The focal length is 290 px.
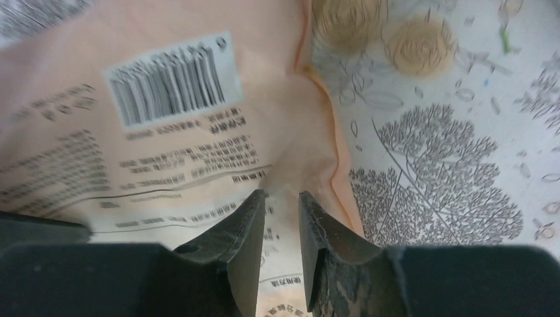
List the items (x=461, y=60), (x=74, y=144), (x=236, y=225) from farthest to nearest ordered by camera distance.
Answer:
(x=74, y=144) → (x=461, y=60) → (x=236, y=225)

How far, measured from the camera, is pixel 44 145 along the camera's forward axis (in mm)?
163

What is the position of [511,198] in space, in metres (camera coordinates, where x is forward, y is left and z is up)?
(0.147, -0.119, -0.019)

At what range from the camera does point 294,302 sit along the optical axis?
0.584 feet

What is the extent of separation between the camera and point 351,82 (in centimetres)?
15.4

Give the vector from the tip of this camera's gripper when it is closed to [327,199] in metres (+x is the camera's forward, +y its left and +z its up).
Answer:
(0.014, -0.026, -0.003)

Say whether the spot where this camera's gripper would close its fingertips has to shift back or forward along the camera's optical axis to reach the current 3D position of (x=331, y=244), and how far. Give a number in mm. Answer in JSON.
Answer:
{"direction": "back", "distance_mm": 71}

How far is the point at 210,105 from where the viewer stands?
149 millimetres

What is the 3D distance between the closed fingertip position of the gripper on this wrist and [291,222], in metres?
0.03

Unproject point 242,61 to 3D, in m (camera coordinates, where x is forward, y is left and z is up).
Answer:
(0.143, 0.020, 0.050)

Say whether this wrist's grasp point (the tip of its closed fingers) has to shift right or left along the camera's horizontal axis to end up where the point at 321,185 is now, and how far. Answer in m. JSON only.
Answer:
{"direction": "right", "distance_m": 0.023}

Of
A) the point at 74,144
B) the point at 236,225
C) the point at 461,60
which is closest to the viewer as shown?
the point at 236,225

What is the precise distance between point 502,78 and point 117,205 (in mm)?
226

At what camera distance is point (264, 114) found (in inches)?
5.88

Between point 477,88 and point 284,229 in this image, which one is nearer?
point 477,88

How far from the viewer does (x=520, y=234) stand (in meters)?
0.15

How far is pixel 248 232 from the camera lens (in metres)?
0.09

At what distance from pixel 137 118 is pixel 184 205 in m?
0.06

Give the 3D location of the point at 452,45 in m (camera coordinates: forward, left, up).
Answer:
(0.141, -0.085, 0.058)

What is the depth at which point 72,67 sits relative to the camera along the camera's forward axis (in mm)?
151

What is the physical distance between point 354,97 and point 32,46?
0.593 ft

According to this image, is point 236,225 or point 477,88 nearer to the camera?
point 236,225

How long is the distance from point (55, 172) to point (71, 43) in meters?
0.08

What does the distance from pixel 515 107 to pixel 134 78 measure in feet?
0.63

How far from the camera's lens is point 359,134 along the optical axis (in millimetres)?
158

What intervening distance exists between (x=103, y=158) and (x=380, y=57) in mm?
166

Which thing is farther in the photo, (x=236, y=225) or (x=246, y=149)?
(x=246, y=149)
